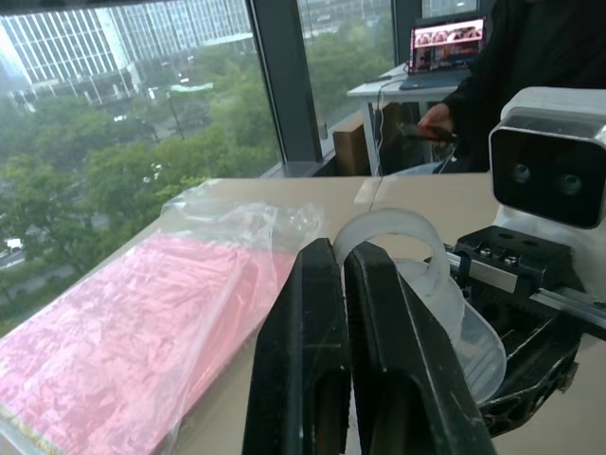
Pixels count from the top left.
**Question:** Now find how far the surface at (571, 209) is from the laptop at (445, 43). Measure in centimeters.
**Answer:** 144 centimeters

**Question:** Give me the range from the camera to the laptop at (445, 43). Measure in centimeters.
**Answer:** 133 centimeters

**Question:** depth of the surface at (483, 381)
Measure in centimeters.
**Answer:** 11 centimeters

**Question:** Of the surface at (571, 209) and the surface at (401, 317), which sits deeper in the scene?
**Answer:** the surface at (571, 209)

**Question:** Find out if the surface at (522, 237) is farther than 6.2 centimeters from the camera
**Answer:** yes

